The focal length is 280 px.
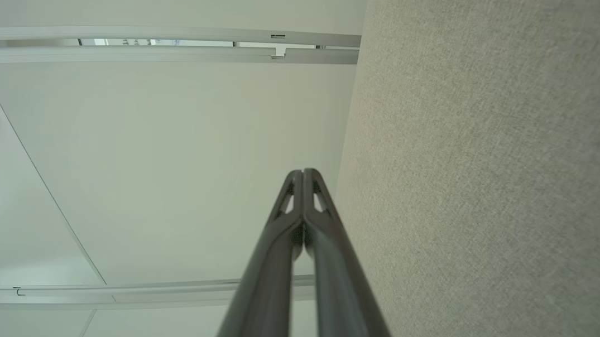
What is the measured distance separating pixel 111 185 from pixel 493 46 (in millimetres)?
1049

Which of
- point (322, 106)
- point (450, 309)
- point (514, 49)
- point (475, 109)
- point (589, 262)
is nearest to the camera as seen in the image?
point (589, 262)

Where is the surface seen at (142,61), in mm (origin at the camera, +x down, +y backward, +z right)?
(-274, -677, -402)

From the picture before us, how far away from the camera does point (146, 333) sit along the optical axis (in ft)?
3.72

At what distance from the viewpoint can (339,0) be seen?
63.6 cm

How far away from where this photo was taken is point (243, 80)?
2.402 ft

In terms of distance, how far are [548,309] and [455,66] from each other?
0.15 metres

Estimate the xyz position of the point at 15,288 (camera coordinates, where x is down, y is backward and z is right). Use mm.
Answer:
(544, -1177, -1277)

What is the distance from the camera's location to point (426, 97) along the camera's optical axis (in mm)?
225

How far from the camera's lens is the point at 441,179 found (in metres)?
0.21

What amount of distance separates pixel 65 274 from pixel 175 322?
0.52m

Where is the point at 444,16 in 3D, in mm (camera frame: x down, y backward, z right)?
(-113, -197, 107)

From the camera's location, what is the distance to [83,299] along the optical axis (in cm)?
121.2

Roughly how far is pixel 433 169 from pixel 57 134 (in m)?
0.99

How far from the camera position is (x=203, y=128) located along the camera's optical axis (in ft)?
2.64

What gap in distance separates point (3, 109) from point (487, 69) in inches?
43.03

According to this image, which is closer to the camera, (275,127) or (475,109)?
(475,109)

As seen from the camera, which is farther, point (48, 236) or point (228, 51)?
point (48, 236)

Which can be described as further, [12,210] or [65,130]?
[12,210]

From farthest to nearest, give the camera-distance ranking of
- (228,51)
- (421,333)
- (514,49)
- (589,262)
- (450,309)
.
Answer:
(228,51)
(421,333)
(450,309)
(514,49)
(589,262)

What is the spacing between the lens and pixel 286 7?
0.64m

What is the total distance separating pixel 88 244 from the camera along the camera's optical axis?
1.05 metres

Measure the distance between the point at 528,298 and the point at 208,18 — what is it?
73.6cm
